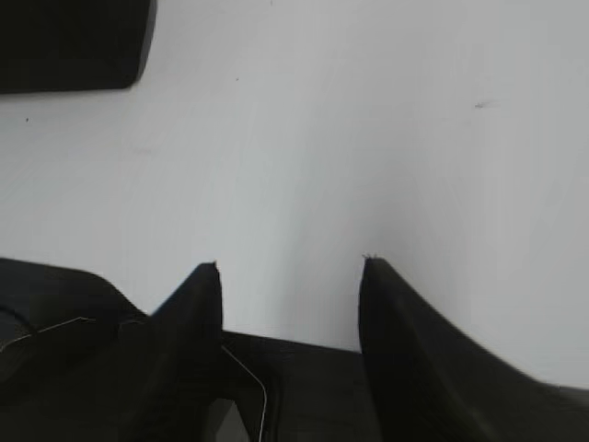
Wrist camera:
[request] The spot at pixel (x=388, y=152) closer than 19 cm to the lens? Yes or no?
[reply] No.
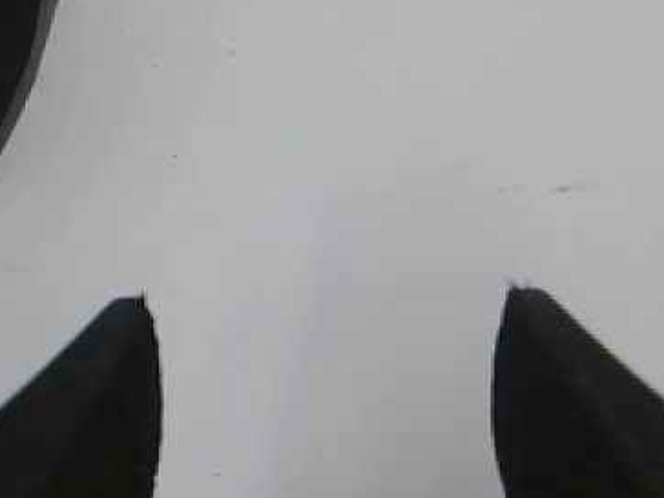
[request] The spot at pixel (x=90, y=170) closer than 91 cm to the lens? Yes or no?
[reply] Yes.
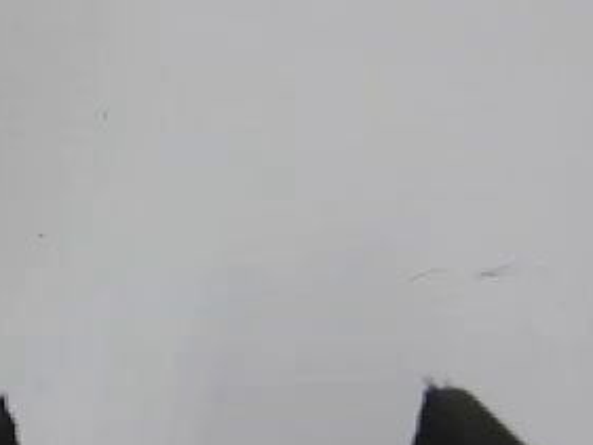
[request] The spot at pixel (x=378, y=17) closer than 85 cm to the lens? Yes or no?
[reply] Yes.
